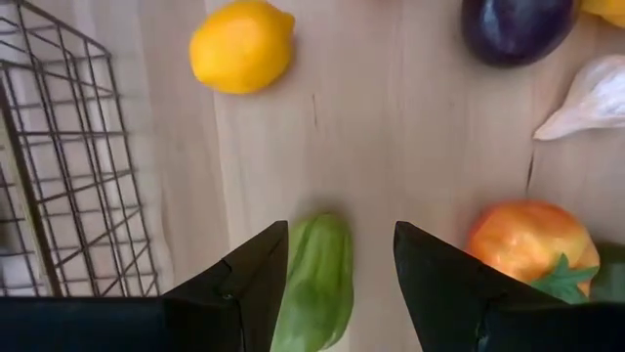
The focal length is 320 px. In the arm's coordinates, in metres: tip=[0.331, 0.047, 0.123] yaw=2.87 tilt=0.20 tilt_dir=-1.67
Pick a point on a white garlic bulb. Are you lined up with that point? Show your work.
White garlic bulb: pixel (593, 108)
Going straight down, the gripper lands at: (335, 177)
Error right in the image ≈ 0.169 m
Error up in the image ≈ 0.050 m
Image right, in the arm's axes = (cos(yaw), sin(yaw)) = (cos(2.87), sin(2.87)) = (-0.963, 0.268)
Image up, in the arm's axes = (-sin(yaw), cos(yaw)) = (-0.268, -0.963)
Move = error right × image right + error up × image up = 0.169 × (-0.963, 0.268) + 0.050 × (-0.268, -0.963) = (-0.176, -0.003) m
Target = tip + move = (0.331, 0.047) + (-0.176, -0.003) = (0.155, 0.044) m
Distance to move = √((-0.176)² + (-0.003)²) = 0.176 m
Lined up (within 0.02 m)? 0.176 ≥ 0.02, so no
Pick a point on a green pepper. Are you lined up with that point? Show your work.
Green pepper: pixel (317, 298)
Going straight down, the gripper lands at: (335, 177)
Error right in the image ≈ -0.012 m
Error up in the image ≈ -0.074 m
Image right, in the arm's axes = (cos(yaw), sin(yaw)) = (cos(2.87), sin(2.87)) = (-0.963, 0.268)
Image up, in the arm's axes = (-sin(yaw), cos(yaw)) = (-0.268, -0.963)
Move = error right × image right + error up × image up = -0.012 × (-0.963, 0.268) + (-0.074) × (-0.268, -0.963) = (0.031, 0.068) m
Target = tip + move = (0.331, 0.047) + (0.031, 0.068) = (0.362, 0.115) m
Distance to move = √(0.031² + 0.068²) = 0.075 m
Lined up (within 0.02 m)? 0.075 ≥ 0.02, so no
